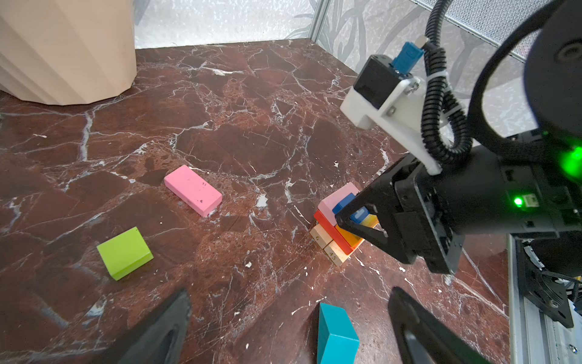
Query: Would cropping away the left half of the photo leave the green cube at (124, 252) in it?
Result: No
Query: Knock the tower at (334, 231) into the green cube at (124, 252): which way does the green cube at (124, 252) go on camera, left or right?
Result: Left
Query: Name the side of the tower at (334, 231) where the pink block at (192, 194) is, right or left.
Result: Left
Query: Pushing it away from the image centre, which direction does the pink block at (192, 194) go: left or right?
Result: Left
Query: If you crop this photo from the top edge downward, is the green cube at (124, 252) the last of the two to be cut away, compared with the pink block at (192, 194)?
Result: Yes
